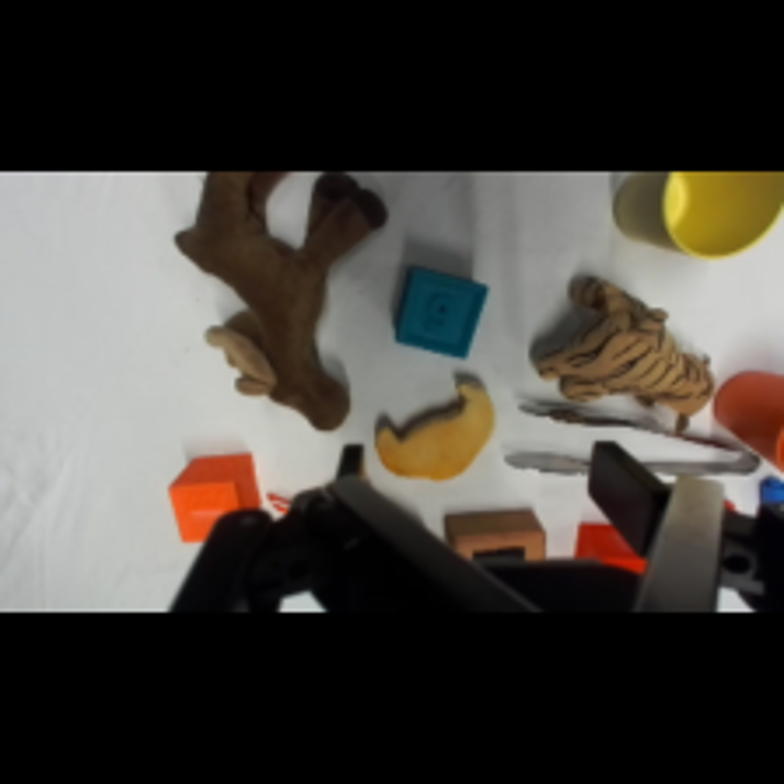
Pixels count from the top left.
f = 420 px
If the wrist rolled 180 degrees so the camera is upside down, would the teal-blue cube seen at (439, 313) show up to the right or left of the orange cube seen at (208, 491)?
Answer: left
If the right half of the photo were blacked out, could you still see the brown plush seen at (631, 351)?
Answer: no
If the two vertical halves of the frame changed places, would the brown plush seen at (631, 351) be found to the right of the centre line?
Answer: no
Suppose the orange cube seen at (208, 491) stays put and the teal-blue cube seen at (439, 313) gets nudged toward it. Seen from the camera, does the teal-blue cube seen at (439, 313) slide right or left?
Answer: left
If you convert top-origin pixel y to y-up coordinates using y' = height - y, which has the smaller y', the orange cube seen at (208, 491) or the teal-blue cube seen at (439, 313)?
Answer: the orange cube
